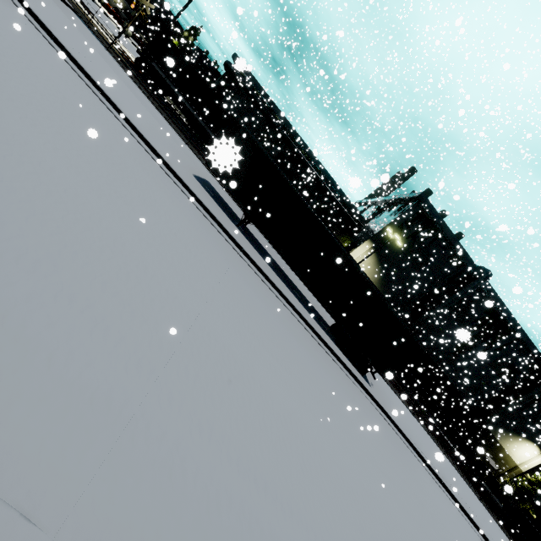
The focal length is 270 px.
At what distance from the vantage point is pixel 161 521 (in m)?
2.79

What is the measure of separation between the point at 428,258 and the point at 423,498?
1135 inches

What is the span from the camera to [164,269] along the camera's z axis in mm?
6148

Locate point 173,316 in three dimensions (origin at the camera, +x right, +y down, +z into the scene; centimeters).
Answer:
(-188, 90, 526)

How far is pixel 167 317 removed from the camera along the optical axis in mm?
5070

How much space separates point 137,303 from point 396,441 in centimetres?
1424

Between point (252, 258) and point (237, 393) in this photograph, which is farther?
point (252, 258)

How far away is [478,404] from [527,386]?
6.60 m

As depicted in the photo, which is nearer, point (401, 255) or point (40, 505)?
point (40, 505)

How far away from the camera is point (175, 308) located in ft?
18.0

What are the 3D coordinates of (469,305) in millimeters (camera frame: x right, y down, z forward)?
(25413, 4478, 34531)

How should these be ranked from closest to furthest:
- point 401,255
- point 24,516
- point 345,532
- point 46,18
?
point 24,516 < point 345,532 < point 46,18 < point 401,255

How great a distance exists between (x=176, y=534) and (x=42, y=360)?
2297 mm

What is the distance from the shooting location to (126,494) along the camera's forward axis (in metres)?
2.70

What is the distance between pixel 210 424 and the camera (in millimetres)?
4191

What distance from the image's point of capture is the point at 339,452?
285 inches

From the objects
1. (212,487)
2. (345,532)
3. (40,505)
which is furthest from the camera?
(345,532)

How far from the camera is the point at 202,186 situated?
14.3m

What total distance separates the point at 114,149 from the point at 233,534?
32.2ft

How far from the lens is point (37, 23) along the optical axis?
1036 centimetres

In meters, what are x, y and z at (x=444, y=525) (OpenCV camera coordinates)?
(6.71, 9.85, 10.45)

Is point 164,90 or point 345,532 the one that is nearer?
point 345,532

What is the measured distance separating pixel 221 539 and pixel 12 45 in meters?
12.2
